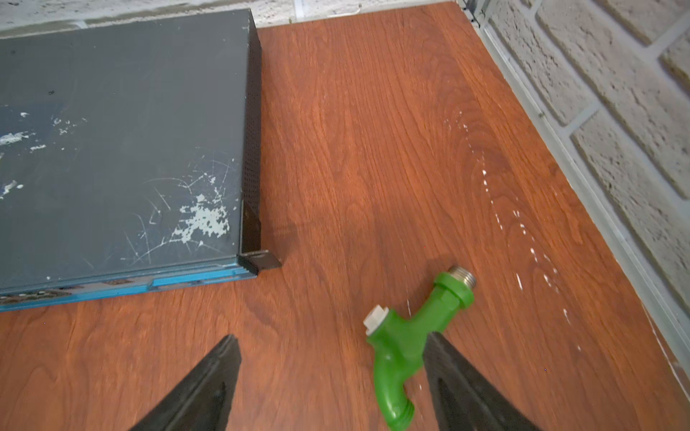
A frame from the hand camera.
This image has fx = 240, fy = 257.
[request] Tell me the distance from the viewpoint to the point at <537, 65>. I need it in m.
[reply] 0.311 m
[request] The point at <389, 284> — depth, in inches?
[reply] 7.8 in
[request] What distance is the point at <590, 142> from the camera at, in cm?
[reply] 25.5 cm
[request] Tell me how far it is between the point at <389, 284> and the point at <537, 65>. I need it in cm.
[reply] 33.7 cm
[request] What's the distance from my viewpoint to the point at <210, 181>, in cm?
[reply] 19.3 cm
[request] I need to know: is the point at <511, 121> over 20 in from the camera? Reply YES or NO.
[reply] NO
